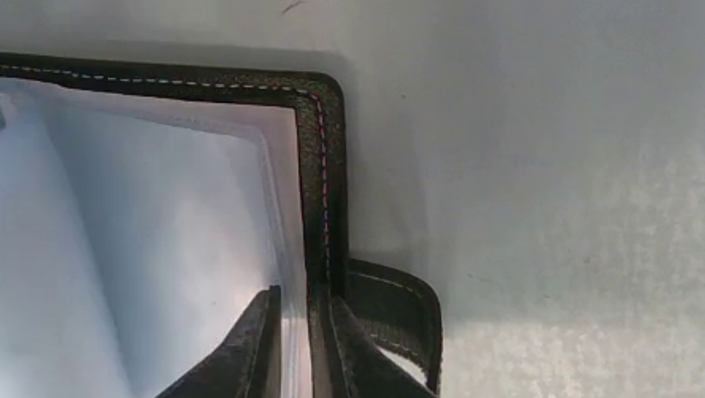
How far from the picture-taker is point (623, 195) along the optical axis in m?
0.121

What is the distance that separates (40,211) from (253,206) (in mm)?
56

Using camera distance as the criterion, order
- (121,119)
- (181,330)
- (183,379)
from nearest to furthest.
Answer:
(183,379) < (121,119) < (181,330)

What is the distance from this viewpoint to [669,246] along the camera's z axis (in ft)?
0.404

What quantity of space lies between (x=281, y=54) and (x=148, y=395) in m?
0.114

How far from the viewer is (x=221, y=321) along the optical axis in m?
0.168

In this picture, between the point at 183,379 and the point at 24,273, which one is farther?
the point at 24,273

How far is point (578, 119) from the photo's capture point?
118 mm

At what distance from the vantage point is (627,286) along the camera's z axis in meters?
0.129

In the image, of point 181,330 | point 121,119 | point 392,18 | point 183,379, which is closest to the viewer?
point 183,379

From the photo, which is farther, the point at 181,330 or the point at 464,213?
the point at 181,330

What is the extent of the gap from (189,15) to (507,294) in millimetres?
83

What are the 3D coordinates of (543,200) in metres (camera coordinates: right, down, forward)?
(0.034, 0.000, 0.126)

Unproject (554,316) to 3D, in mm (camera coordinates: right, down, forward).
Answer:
(40, 23, 137)

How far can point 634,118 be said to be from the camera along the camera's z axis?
115 mm

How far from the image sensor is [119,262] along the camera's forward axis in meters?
0.170

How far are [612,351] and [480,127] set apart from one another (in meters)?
0.053

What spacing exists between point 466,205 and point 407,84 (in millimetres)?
26

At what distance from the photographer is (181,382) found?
0.092m

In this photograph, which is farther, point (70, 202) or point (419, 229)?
point (70, 202)

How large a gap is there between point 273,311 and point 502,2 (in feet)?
0.222

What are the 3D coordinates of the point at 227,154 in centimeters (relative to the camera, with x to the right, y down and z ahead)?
(-2.6, -0.9, 14.1)

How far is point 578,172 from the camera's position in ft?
0.400
